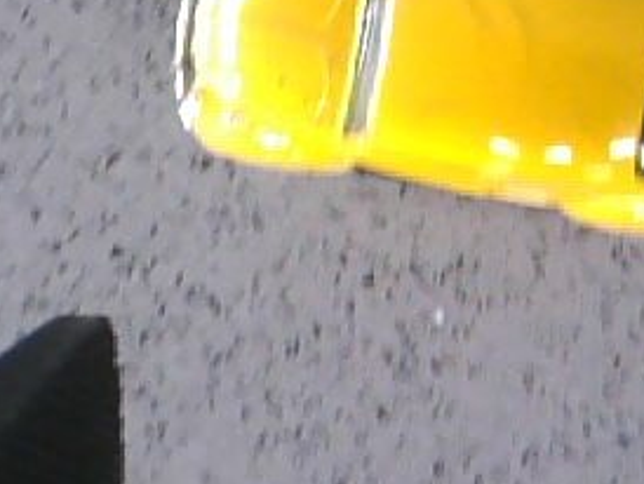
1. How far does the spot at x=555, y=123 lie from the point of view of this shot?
Approximately 18.2 cm
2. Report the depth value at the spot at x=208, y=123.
Approximately 20.9 cm
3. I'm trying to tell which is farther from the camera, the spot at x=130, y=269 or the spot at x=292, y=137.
The spot at x=130, y=269
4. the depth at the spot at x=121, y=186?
Approximately 23.7 cm
